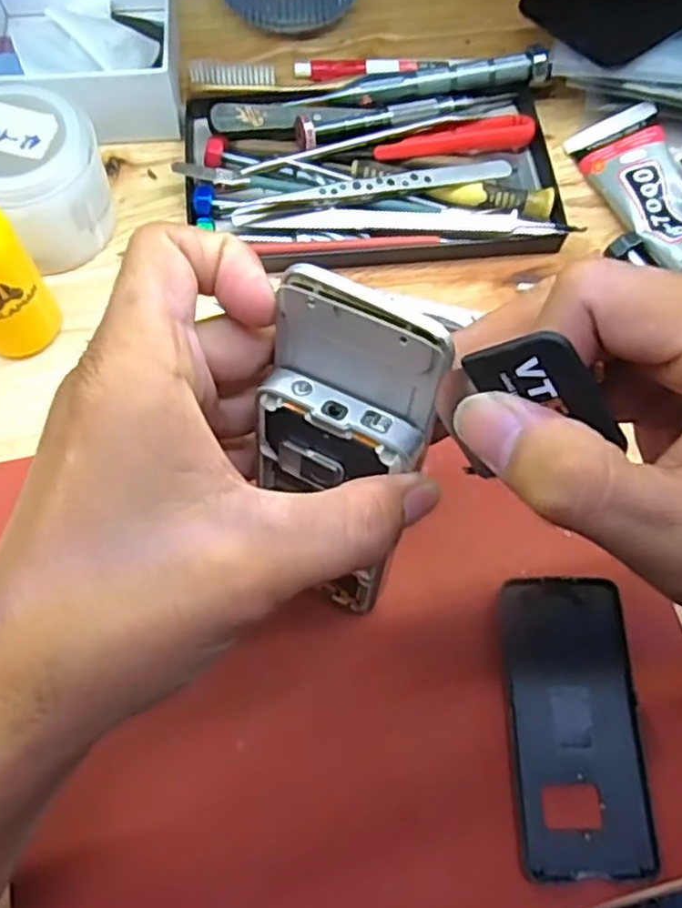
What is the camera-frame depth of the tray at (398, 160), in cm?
34.7
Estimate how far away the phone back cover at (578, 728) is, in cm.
25.6
